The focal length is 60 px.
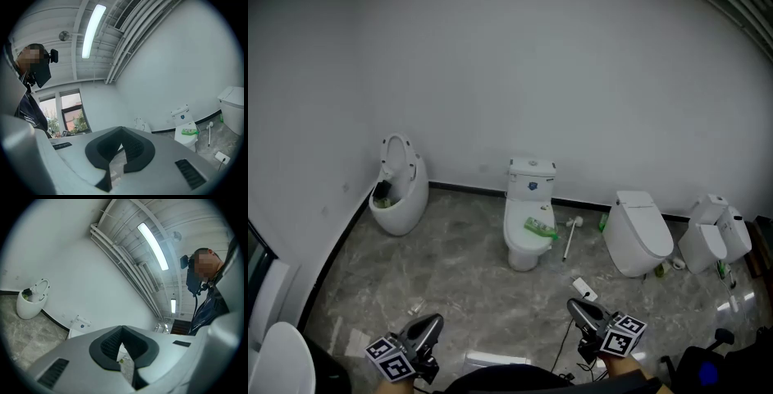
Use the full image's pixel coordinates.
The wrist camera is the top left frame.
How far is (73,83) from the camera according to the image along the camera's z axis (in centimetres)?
230.1

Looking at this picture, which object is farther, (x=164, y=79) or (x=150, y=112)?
(x=150, y=112)

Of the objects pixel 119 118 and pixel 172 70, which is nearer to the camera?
pixel 172 70

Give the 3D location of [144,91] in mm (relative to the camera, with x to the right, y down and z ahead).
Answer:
(837, -213, 2045)

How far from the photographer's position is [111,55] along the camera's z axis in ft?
7.17

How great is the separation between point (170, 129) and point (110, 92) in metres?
3.03

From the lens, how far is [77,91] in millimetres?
2336

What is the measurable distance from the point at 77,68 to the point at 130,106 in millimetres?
2927

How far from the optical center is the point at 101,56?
80.15 inches

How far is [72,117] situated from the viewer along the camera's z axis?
74.95 inches

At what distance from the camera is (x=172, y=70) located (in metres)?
1.18

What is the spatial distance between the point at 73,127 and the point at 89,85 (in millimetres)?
2044

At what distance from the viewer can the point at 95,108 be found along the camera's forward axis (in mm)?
2234

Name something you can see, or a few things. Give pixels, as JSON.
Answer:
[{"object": "bottle", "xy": [188, 132]}]

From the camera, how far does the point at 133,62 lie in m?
2.18

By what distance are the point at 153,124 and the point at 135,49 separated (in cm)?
300.5

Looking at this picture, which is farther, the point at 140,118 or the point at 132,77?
the point at 132,77

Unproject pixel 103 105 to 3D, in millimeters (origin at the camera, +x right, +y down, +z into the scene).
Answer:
(-778, 399, 2433)
